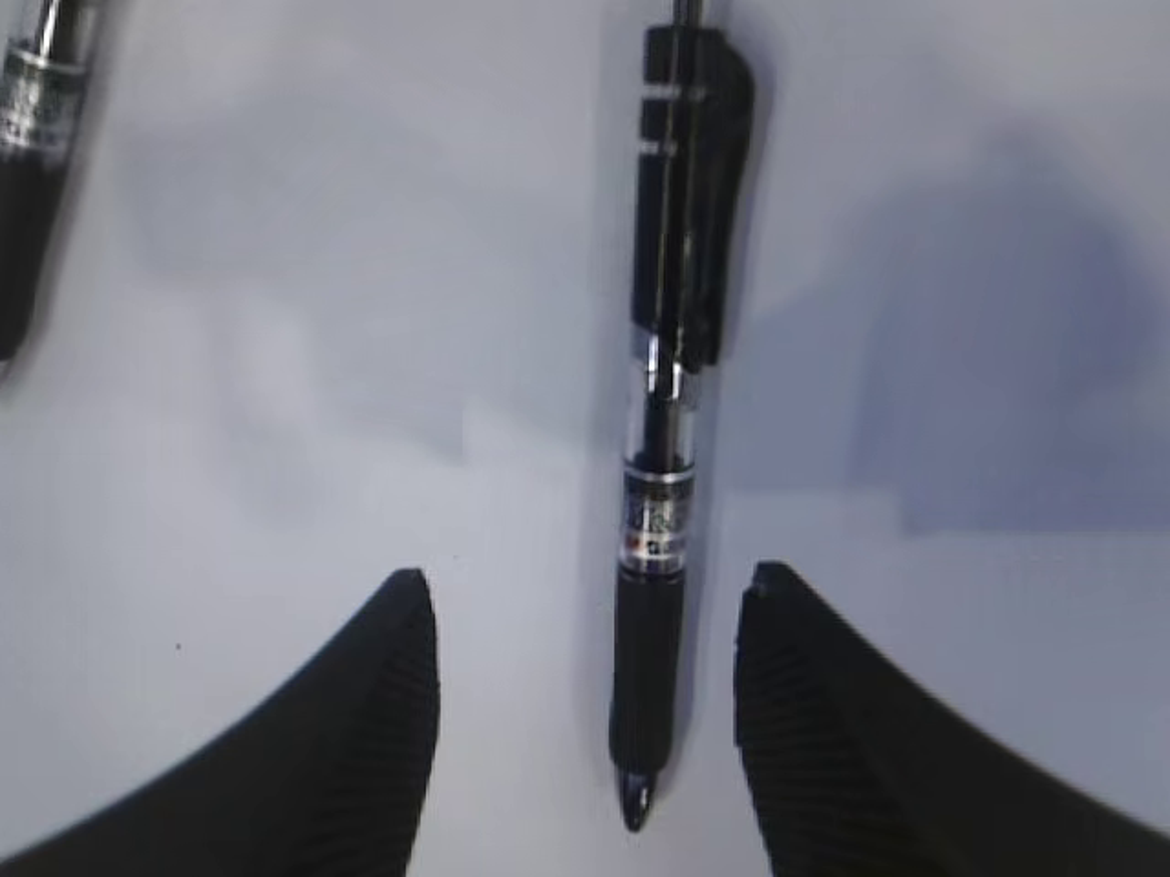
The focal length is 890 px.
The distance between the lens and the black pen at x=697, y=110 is 0.125 m.
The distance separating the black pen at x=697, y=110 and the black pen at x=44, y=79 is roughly 0.106 m.
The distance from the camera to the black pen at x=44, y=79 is 0.146 m.
